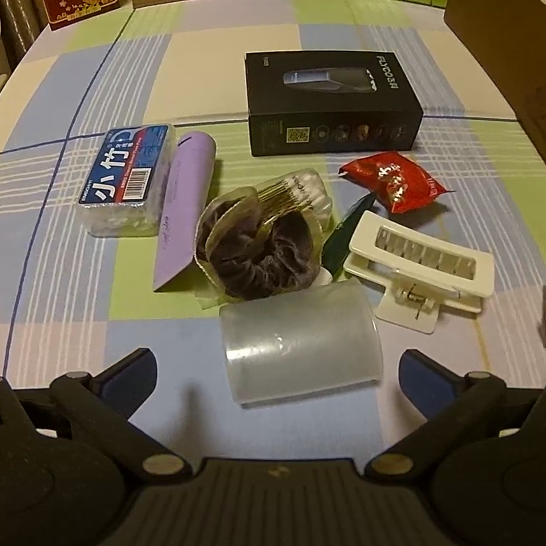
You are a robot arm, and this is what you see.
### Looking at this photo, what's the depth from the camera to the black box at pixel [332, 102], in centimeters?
about 25.7 cm

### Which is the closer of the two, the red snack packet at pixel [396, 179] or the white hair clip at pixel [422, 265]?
the white hair clip

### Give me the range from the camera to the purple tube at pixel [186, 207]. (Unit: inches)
about 9.0 in

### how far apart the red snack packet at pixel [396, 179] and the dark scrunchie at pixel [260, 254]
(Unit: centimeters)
about 10.6 cm

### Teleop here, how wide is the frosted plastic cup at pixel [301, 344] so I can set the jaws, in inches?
about 2.0 in

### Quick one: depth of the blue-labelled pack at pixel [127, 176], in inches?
about 9.3 in

